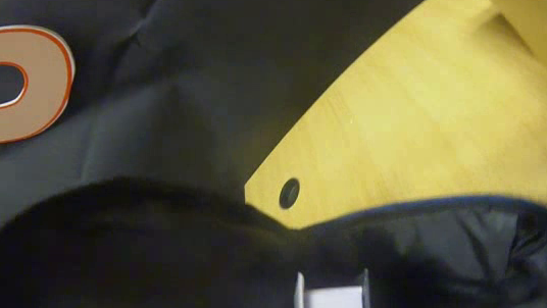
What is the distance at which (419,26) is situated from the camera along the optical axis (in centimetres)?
41.8

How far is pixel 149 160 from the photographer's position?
0.563 m

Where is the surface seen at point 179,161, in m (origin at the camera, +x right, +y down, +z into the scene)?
(-0.173, 0.009, 0.592)

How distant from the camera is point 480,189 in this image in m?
0.254

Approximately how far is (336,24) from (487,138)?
29.6 cm

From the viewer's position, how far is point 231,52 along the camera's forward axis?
0.454 m

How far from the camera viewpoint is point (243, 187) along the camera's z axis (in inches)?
27.79

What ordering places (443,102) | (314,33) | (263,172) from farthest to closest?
(263,172), (314,33), (443,102)

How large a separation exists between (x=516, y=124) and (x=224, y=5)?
0.368m

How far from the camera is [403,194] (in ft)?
1.093

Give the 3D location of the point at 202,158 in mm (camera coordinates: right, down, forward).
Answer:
(-132, 5, 609)

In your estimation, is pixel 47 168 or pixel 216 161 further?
pixel 216 161

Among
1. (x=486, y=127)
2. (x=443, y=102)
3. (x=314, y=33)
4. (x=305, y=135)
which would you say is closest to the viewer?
(x=486, y=127)

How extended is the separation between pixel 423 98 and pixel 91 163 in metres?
0.520

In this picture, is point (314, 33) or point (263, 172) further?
point (263, 172)

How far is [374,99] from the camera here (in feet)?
1.446

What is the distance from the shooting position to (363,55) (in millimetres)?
506

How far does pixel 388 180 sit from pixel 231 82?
28.6 centimetres

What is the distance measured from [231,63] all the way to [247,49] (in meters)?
0.033

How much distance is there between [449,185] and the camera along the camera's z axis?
0.937 ft

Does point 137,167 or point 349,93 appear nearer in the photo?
point 349,93

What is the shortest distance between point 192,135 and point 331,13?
314 millimetres

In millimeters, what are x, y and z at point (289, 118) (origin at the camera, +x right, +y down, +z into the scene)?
(27, -73, 595)
